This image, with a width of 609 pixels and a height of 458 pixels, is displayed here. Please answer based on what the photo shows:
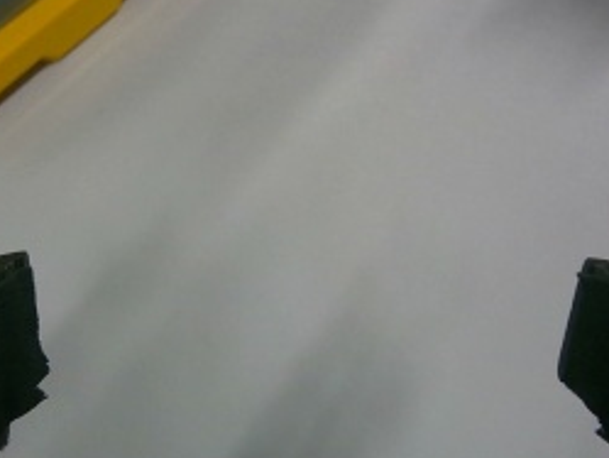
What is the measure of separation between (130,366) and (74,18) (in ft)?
0.605

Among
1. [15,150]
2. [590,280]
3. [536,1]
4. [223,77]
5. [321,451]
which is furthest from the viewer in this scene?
[536,1]

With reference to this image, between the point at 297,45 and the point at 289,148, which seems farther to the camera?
the point at 297,45

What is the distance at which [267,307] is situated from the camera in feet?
0.704

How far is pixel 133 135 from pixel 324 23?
128 millimetres

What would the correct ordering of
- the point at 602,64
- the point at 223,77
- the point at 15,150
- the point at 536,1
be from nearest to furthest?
the point at 15,150, the point at 223,77, the point at 602,64, the point at 536,1

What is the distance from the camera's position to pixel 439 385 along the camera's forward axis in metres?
0.206

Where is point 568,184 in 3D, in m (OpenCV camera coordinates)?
(0.123, -0.020, 0.263)

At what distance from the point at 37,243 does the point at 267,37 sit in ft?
0.540

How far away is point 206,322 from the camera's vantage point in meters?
0.208

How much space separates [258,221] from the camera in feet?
0.771

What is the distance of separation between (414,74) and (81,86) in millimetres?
173

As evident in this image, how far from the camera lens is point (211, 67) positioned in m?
0.281

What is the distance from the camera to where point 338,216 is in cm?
24.0

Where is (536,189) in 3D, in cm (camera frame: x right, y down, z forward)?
(10.7, -1.8, 26.0)

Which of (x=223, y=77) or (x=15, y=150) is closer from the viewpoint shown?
(x=15, y=150)

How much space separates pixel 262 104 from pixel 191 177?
0.057 m

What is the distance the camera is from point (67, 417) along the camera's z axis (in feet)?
0.600

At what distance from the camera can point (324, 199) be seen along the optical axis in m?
0.244

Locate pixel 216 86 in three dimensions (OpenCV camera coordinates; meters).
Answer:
(-0.046, -0.073, 0.274)

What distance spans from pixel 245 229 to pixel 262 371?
0.064 metres

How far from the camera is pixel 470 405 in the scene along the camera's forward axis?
204 millimetres

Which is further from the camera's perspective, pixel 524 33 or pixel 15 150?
pixel 524 33
